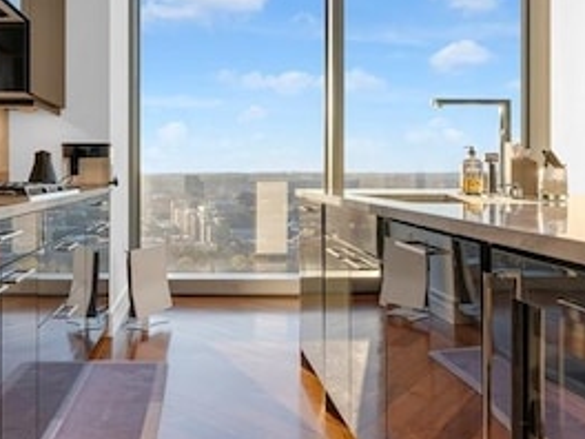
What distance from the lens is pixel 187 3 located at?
5.10m

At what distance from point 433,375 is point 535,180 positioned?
1314 mm

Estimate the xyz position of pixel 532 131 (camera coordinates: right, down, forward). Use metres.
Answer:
(1.85, -0.70, 5.56)

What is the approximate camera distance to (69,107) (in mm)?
3978

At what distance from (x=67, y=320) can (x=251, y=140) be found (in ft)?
9.26

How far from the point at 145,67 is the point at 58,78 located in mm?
1363

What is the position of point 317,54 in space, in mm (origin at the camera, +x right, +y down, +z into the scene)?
(179, -1284, 5258)

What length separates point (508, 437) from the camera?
1.19 m

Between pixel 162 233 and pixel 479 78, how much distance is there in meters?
2.75

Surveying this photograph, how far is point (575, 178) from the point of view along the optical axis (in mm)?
4890

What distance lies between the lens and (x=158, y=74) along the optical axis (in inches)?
201

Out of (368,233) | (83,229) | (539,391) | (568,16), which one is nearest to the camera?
(539,391)

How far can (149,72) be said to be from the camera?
5100mm

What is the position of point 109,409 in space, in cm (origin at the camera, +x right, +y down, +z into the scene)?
(-75, 76, 276)

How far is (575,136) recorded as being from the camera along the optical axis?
4.84 meters

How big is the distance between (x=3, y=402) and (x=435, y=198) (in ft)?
5.96

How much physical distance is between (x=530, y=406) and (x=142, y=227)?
14.1 feet

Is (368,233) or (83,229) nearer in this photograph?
(368,233)

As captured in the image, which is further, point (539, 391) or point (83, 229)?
point (83, 229)

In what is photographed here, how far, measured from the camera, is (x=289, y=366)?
3.41 metres

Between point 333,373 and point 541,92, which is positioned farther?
point 541,92

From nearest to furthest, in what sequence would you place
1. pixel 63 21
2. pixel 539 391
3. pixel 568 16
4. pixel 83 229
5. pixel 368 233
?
pixel 539 391, pixel 368 233, pixel 83 229, pixel 63 21, pixel 568 16

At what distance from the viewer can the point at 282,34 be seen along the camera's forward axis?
5.22m
